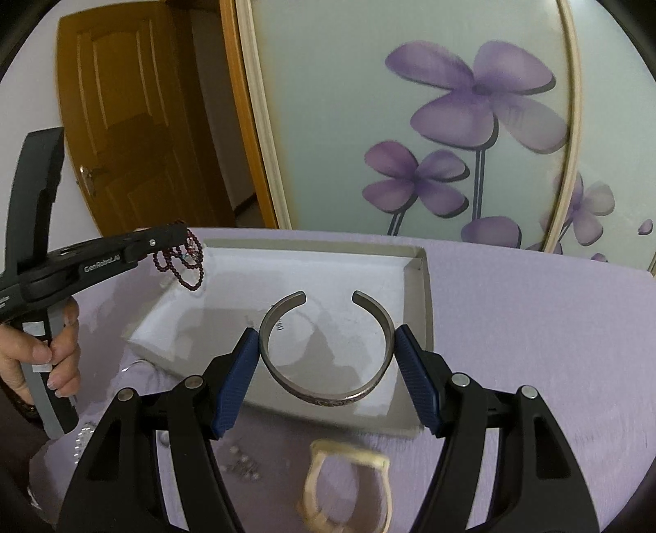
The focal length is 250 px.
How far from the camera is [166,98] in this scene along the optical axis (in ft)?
3.495

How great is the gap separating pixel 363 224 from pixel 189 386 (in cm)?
68.0

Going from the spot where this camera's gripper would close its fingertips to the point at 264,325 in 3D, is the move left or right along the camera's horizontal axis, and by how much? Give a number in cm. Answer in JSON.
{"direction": "left", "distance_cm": 3.4}

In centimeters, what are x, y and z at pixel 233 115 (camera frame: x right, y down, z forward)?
(-82.1, -132.6, 183.7)

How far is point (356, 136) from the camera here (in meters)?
0.556

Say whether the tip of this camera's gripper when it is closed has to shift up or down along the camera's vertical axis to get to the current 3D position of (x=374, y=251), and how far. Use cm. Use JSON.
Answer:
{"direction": "up", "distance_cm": 5.3}

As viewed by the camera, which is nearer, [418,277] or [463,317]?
[463,317]

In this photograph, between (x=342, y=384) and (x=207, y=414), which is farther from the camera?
(x=342, y=384)

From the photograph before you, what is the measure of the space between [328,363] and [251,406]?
0.072 m

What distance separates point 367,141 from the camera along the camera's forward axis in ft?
1.825

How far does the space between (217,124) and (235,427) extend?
6.846 ft

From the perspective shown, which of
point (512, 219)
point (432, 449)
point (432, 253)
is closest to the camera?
point (432, 449)

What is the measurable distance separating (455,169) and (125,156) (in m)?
1.494

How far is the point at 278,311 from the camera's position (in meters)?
0.141

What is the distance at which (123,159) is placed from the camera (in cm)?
92.8

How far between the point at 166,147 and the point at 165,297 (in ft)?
4.678

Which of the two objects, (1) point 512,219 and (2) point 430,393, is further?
(1) point 512,219

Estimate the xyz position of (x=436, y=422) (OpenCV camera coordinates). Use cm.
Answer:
(3.3, 4.7, 6.1)

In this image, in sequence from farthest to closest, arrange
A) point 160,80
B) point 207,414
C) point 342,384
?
point 160,80 > point 342,384 > point 207,414

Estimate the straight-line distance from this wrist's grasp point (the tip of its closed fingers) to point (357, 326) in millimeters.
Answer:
97

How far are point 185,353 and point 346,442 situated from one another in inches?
6.85

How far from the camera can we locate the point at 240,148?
2.032 metres

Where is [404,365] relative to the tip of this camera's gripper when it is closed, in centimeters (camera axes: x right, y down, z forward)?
(3.2, 0.6, -3.1)

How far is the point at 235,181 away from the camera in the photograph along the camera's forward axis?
6.682 feet

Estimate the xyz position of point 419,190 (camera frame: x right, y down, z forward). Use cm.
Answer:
(23.5, -19.3, 59.7)

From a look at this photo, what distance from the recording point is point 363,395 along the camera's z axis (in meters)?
0.103

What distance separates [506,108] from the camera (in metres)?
0.382
